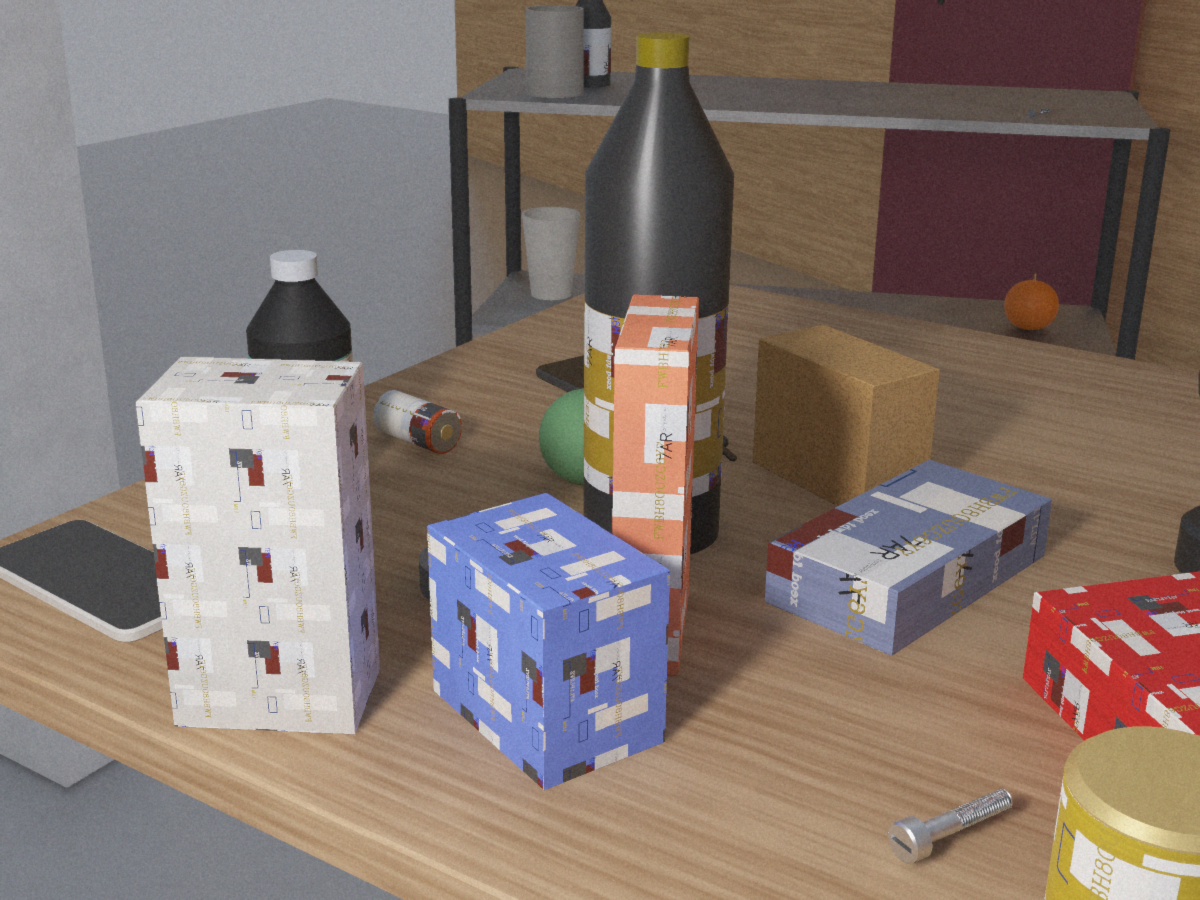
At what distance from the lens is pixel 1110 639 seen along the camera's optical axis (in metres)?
0.73

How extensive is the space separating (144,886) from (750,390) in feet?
3.39

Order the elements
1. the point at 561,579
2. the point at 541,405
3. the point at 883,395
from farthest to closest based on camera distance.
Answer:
the point at 541,405 → the point at 883,395 → the point at 561,579

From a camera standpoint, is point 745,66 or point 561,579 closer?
point 561,579

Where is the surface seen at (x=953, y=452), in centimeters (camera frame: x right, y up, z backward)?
(25.9, -0.2, -109.1)

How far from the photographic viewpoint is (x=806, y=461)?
1.02 m

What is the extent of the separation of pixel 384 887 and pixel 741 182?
3848mm

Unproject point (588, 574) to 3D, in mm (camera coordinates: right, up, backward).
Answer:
(-5, -58, -698)

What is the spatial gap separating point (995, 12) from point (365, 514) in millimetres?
2727

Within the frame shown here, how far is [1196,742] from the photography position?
1.807ft

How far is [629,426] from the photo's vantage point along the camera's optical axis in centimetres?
74.7

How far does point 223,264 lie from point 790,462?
3481mm

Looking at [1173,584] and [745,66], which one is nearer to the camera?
[1173,584]

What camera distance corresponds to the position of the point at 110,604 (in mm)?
851

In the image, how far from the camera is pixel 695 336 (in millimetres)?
793

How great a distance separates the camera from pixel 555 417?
3.287 ft

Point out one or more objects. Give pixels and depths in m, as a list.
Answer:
- box [906,554]: 0.846 m

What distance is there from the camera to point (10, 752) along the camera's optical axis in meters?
1.99
